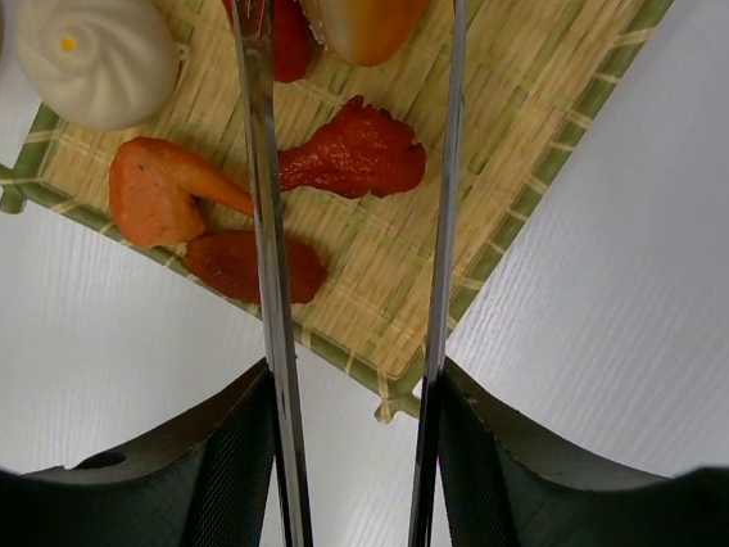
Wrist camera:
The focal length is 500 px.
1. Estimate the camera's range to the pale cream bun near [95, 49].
around 186 millimetres
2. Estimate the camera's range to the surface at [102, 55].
around 188 millimetres
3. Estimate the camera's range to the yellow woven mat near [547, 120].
around 204 millimetres
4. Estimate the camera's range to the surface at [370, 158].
around 195 millimetres
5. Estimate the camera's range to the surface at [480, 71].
around 204 millimetres
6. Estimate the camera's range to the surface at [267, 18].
around 188 millimetres
